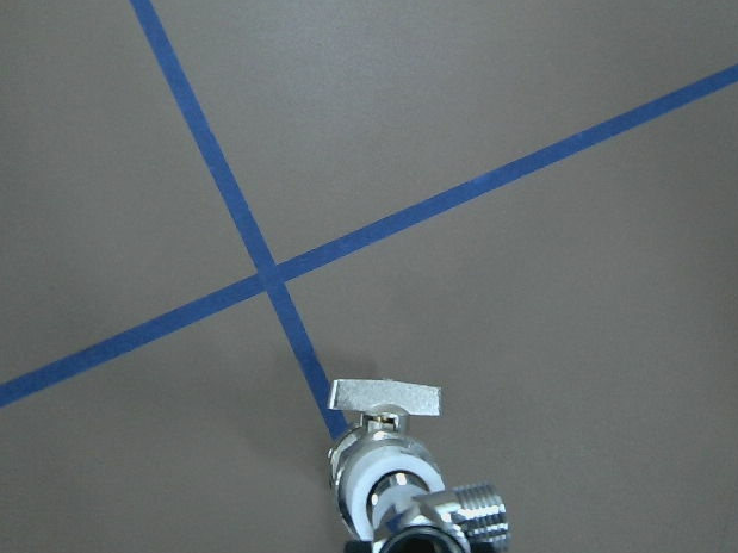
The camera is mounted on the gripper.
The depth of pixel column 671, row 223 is 314 mm.
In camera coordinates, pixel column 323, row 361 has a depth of 282 mm.
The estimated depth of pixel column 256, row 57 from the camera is 298 mm.
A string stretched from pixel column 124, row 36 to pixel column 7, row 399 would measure 193 mm.
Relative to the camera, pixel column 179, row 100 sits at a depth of 289 mm.
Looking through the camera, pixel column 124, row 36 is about 291 mm away.
